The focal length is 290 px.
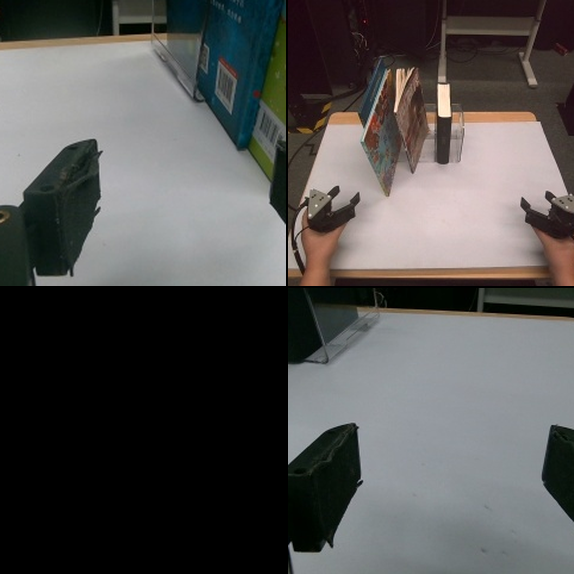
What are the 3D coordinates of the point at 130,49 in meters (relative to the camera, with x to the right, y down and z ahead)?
(-0.016, -0.123, 0.381)

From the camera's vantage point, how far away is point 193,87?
26.7 centimetres

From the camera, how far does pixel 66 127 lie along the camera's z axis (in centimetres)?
24.1

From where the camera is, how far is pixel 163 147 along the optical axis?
22.5 centimetres

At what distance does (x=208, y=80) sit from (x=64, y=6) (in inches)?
60.61

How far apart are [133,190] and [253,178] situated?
0.281ft

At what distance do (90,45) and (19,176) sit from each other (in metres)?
0.245

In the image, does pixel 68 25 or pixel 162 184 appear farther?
pixel 68 25

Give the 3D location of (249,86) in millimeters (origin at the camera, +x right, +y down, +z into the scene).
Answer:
(71, -38, 188)

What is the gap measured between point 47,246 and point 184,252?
0.333 ft

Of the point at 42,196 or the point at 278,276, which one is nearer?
the point at 42,196

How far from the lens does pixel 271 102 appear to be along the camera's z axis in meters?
0.180

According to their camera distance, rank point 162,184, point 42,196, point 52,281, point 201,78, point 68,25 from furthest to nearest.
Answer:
point 68,25 → point 201,78 → point 162,184 → point 52,281 → point 42,196

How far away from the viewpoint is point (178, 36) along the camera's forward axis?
0.957ft

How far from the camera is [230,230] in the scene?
0.166 metres

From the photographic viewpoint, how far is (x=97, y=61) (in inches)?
13.69

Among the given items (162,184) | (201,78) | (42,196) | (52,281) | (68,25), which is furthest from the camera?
(68,25)

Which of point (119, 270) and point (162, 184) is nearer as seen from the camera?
point (119, 270)

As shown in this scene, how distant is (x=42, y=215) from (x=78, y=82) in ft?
0.826

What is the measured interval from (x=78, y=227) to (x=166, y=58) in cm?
28.6

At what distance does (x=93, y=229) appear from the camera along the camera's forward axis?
16.5 cm

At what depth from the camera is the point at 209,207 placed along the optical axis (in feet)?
0.589

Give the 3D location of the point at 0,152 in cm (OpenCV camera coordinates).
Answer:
(-10.3, 0.7, 21.3)
